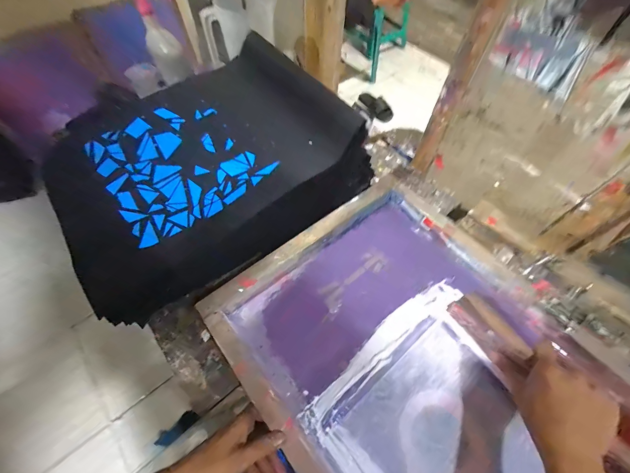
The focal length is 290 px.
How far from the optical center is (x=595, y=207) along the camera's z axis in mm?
508

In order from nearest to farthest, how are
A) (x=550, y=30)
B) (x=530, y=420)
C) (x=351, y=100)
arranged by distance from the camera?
(x=530, y=420) → (x=550, y=30) → (x=351, y=100)

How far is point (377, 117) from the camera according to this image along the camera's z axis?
65.52 inches

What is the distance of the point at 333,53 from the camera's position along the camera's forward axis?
860 mm

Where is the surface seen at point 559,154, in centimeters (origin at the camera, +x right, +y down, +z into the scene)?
(42.4, -14.3, 50.5)

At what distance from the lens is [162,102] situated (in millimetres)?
602

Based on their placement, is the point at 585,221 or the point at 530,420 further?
the point at 585,221

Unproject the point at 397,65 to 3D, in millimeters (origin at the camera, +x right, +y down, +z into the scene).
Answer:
(529, -1091, 1857)

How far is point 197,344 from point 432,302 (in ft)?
1.352

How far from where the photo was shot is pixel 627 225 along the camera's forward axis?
1.752ft

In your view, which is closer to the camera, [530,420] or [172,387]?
[530,420]

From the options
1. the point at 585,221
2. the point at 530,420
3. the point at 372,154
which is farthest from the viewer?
the point at 372,154

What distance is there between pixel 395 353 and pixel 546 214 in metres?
0.417

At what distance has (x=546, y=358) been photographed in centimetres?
35.6

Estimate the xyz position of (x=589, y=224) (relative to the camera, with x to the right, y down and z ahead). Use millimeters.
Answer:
(504, -22, 534)

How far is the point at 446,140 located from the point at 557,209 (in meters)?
0.258

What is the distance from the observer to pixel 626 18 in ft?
1.206

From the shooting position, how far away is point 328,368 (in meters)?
0.463

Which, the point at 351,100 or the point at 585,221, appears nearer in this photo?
the point at 585,221

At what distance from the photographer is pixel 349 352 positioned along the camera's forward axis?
1.563 feet

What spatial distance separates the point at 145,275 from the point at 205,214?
0.132 metres

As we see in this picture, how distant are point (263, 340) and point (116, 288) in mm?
236

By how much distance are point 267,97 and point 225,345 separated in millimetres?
446
